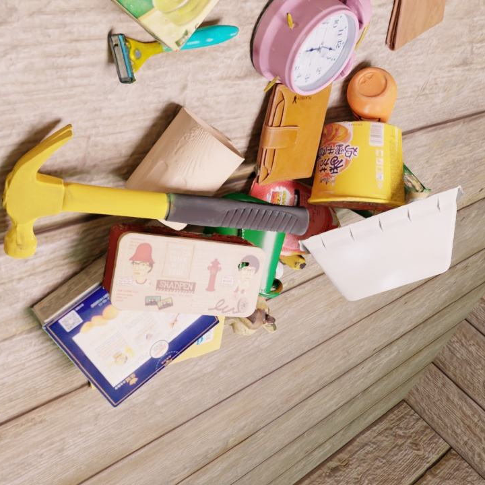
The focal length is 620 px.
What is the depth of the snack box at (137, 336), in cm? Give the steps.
Edges: (108, 402), (222, 318)
Real size ≈ 17.5 cm
Size in the image = sqrt((222 - 108)^2 + (402 - 318)^2) = 142 px
Depth = focal length * real size / size in the image = 620 * 17.5 / 142 = 76.4 cm
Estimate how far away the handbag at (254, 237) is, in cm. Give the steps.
Edges: (210, 227), (274, 297)
Real size ≈ 12.4 cm
Size in the image = sqrt((274 - 210)^2 + (297 - 227)^2) = 95 px
Depth = focal length * real size / size in the image = 620 * 12.4 / 95 = 80.9 cm
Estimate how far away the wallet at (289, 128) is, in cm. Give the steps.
Edges: (283, 84), (261, 185)
Real size ≈ 12.9 cm
Size in the image = sqrt((283 - 261)^2 + (185 - 84)^2) = 103 px
Depth = focal length * real size / size in the image = 620 * 12.9 / 103 = 77.7 cm
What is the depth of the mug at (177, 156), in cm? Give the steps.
Edges: (189, 109), (130, 189)
Real size ≈ 10.9 cm
Size in the image = sqrt((189 - 130)^2 + (189 - 109)^2) = 99 px
Depth = focal length * real size / size in the image = 620 * 10.9 / 99 = 68.3 cm
